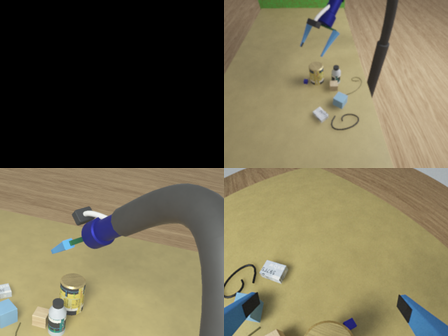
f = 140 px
more distant: the spot at [285, 240] or the spot at [361, 216]: the spot at [361, 216]
3D dist the box @ [274, 271] to the spot at [361, 216]: 35 centimetres
range to the spot at [279, 231]: 45 centimetres
camera range to the spot at [295, 320]: 28 centimetres
deeper object, the cube @ [350, 323] vs the box @ [274, 271]: the box
